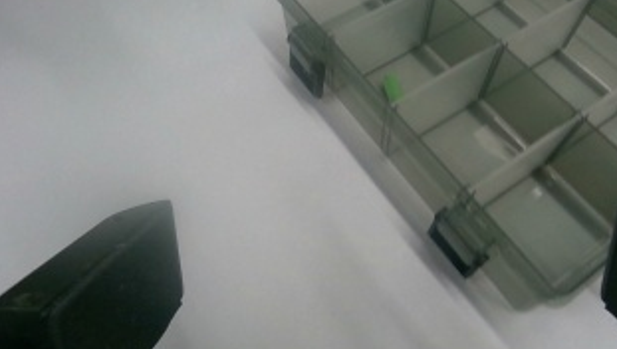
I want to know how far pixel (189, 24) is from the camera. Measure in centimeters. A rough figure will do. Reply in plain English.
It's 27 cm away.
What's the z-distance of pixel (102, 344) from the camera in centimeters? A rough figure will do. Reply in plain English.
Around 7 cm.
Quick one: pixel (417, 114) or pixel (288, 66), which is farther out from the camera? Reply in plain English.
I'd go with pixel (288, 66).
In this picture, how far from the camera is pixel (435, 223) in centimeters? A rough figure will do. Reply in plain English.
Approximately 18 cm.
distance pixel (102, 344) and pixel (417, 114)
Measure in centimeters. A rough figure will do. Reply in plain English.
Around 16 cm.
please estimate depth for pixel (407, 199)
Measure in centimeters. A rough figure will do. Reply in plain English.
I'd estimate 20 cm.
